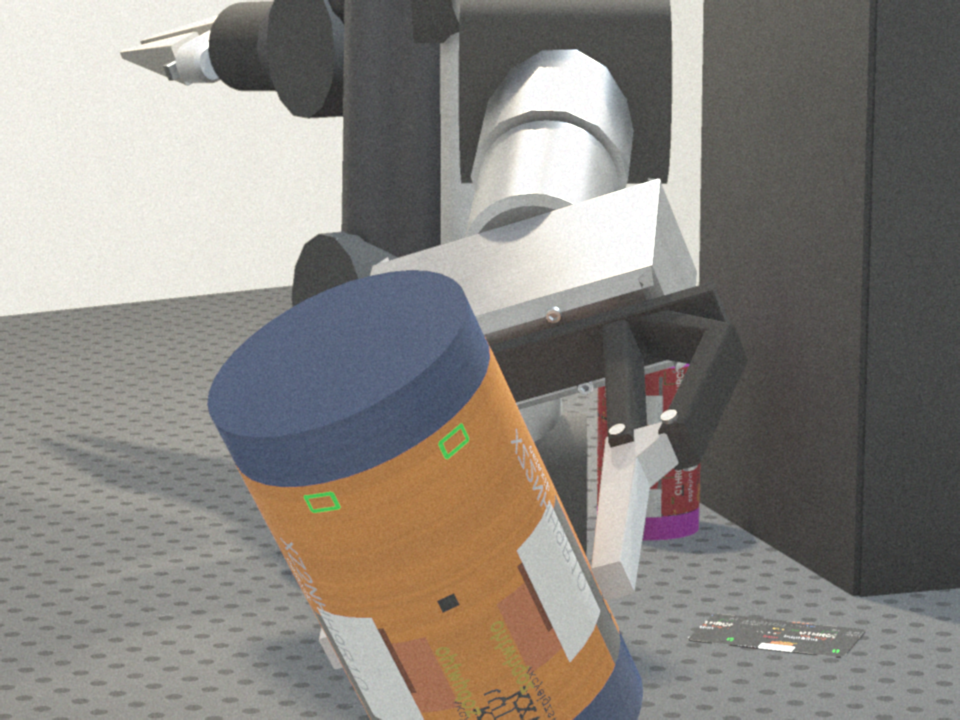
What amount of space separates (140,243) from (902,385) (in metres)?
2.636

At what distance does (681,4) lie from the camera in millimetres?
4457

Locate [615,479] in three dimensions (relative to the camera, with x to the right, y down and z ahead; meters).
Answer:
(0.036, 0.032, 0.680)

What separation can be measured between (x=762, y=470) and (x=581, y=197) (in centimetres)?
77.2

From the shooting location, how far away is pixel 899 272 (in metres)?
1.418

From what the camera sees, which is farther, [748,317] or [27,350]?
[27,350]

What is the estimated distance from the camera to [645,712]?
1.247m

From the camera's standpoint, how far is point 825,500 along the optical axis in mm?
1477

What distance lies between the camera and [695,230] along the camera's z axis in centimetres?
455.4

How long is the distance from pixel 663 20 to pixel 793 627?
567mm

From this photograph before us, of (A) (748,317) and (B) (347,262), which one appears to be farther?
(A) (748,317)

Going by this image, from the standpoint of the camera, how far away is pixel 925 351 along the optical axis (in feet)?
4.696

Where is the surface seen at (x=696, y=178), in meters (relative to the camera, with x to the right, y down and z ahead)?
(0.387, -0.325, 4.537)

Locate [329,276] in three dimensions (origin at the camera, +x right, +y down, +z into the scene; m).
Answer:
(-0.088, -0.049, 1.476)

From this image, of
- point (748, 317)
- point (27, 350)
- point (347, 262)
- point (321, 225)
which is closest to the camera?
point (347, 262)

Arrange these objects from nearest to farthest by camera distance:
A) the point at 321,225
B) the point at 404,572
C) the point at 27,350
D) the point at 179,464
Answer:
the point at 404,572
the point at 179,464
the point at 27,350
the point at 321,225

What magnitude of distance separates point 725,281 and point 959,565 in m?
0.251

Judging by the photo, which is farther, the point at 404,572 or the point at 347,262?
the point at 347,262

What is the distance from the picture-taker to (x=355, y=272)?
1.450 m

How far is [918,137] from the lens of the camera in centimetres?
140.6

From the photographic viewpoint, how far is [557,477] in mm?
1095

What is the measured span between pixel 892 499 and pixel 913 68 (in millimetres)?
244

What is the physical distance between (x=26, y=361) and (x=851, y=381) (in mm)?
934
